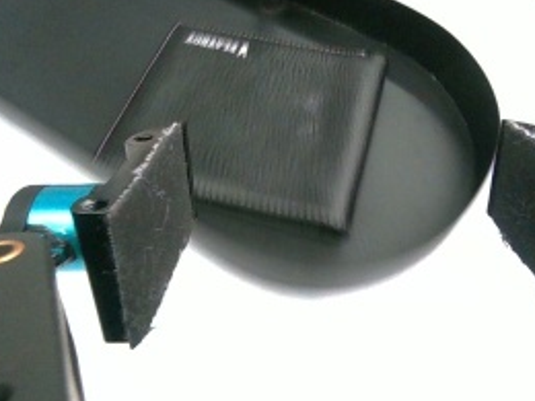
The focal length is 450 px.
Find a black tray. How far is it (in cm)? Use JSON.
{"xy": [50, 5], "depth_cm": 25.5}
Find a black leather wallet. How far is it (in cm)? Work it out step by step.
Location: (274, 99)
Edges: (134, 92), (367, 143)
Size in pixels = sqrt((367 - 134)^2 + (143 - 92)^2) = 239 px
True size: about 11.2 cm
Depth = focal length * true size / size in pixels = 450 * 11.2 / 239 = 21.1 cm
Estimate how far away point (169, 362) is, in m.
0.162
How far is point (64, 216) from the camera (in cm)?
8.0
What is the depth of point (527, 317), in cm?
17.7
